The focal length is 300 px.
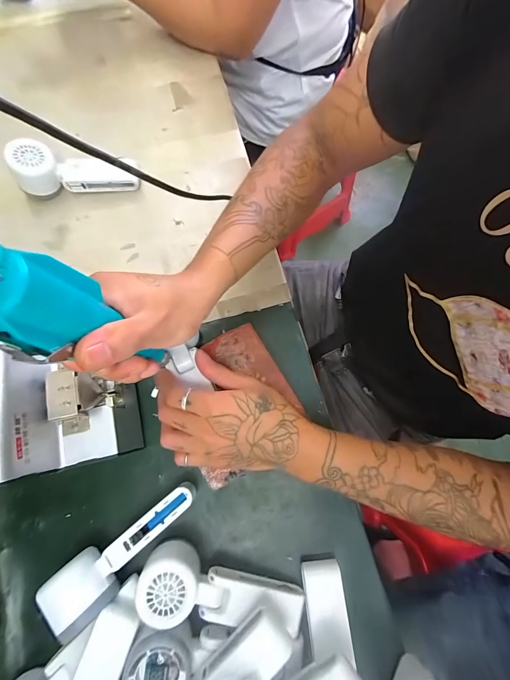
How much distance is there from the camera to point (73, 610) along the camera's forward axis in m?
0.278

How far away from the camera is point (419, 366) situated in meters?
0.440

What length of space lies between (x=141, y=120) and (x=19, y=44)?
28.5 cm

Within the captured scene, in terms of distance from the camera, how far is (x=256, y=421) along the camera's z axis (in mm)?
276

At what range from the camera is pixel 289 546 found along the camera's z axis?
13.61 inches

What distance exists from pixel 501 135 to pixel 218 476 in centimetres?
43.0

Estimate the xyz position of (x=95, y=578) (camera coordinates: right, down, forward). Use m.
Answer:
(-0.157, 0.234, 0.297)

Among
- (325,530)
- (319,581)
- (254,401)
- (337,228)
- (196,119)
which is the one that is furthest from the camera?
(337,228)

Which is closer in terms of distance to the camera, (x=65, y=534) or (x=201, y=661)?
(x=201, y=661)

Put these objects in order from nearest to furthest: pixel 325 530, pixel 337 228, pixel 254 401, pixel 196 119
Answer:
pixel 254 401 < pixel 325 530 < pixel 196 119 < pixel 337 228

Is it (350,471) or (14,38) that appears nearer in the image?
(350,471)

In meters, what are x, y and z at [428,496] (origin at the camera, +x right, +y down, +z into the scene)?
(0.163, 0.146, 0.282)

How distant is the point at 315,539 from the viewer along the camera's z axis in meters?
0.353

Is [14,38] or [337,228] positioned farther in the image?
[337,228]

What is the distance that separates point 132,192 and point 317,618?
57.7cm

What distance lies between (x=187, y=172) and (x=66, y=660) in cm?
58.8

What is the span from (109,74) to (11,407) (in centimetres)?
57.6

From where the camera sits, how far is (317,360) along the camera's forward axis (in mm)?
569

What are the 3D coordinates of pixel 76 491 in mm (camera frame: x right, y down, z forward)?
(-210, 178, 355)

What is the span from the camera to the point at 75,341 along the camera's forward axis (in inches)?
6.68

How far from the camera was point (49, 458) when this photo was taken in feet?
0.946

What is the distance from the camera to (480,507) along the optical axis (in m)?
0.280

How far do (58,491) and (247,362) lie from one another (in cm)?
26.9
